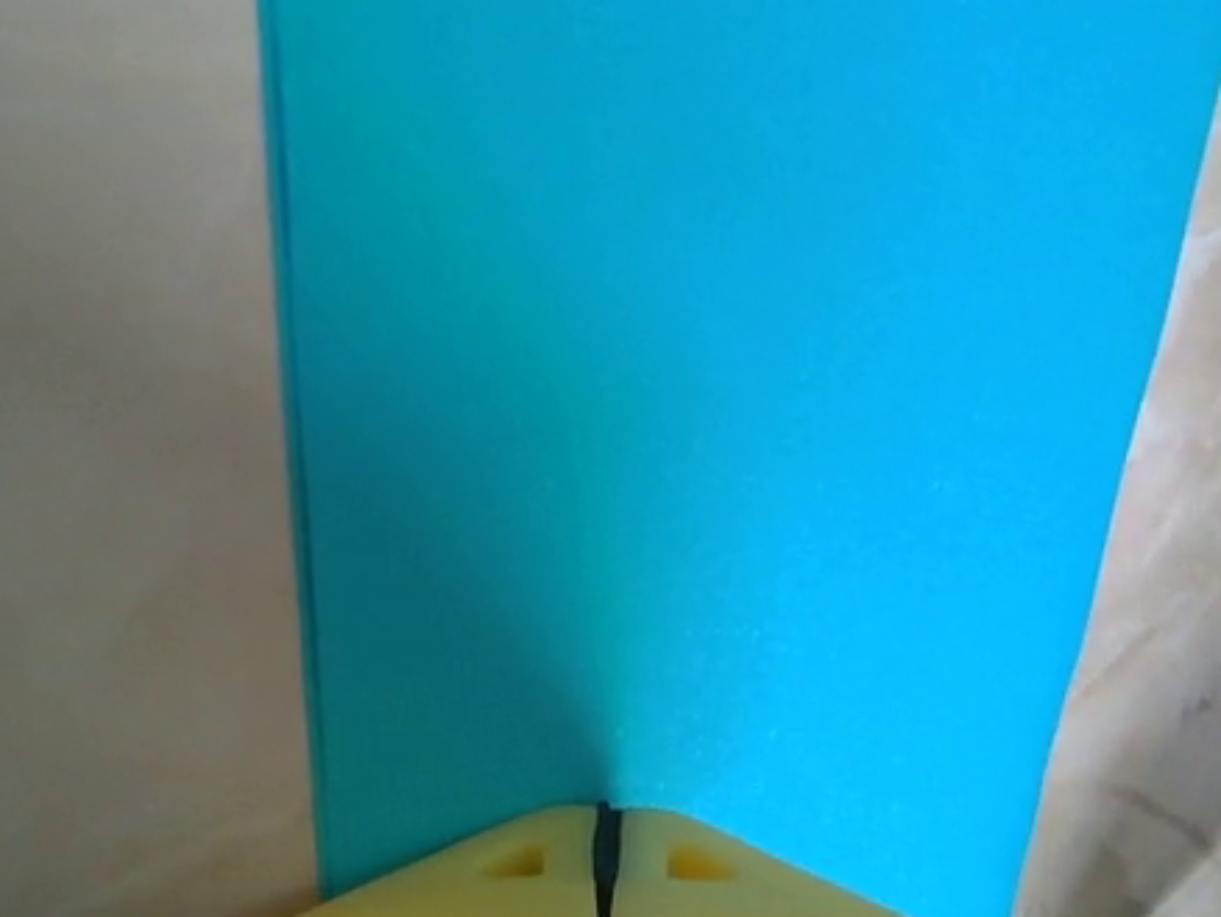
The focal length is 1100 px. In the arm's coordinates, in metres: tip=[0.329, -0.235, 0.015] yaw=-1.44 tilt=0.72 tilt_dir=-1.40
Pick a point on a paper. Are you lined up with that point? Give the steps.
Paper: at (754, 319)
Where the gripper would land if lowered straight down: (589, 854)
Gap right in the image ≈ 0.015 m
Gap up in the image ≈ 0.046 m
Image right, in the arm's axes = (cos(yaw), sin(yaw)) = (cos(-1.44), sin(-1.44)) = (0.130, -0.991)
Image up, in the arm's axes = (-sin(yaw), cos(yaw)) = (0.991, 0.130)
Move = gap right × image right + gap up × image up = 0.015 × (0.130, -0.991) + 0.046 × (0.991, 0.130) = (0.048, -0.009) m
New position = tip + move = (0.329, -0.235) + (0.048, -0.009) = (0.377, -0.244) m
Length of the move = √(0.048² + (-0.009)²) = 0.049 m
Lined up (within 0.02 m)? 0.049 ≥ 0.02, so no
